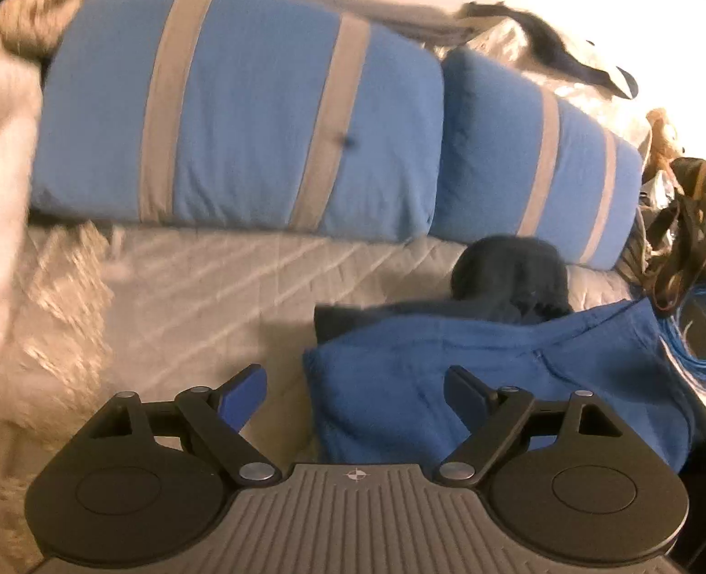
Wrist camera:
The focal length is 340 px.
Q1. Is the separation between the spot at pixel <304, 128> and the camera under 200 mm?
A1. No.

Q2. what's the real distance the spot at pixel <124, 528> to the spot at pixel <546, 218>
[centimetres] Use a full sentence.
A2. Measured point to point, the spot at pixel <124, 528> and the spot at pixel <546, 218> are 63.9 cm apart.

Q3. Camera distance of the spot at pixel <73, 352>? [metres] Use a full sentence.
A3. The depth of the spot at pixel <73, 352> is 0.212 m.

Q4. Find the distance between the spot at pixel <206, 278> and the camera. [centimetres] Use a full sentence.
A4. The spot at pixel <206, 278> appears at a camera distance of 33.1 cm.

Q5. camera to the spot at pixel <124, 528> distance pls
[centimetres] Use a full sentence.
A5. In camera coordinates, the spot at pixel <124, 528> has a depth of 3.8 cm.

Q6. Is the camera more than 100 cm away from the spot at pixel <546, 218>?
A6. No.

